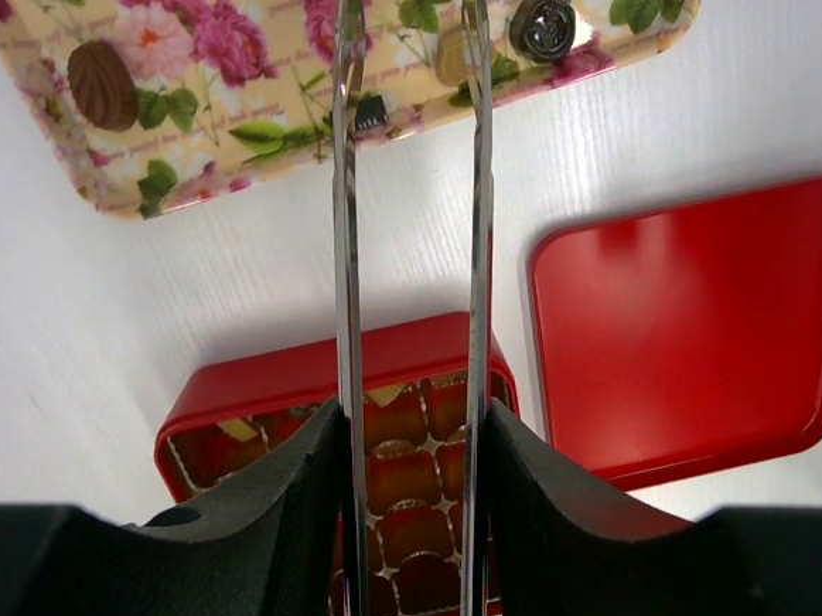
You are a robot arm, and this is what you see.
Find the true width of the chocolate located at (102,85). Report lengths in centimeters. 2.6
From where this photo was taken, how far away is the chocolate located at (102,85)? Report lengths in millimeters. 234
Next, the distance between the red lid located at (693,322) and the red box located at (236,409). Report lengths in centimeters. 26.2
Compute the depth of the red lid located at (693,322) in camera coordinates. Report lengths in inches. 13.0
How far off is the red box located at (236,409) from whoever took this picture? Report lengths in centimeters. 26.8
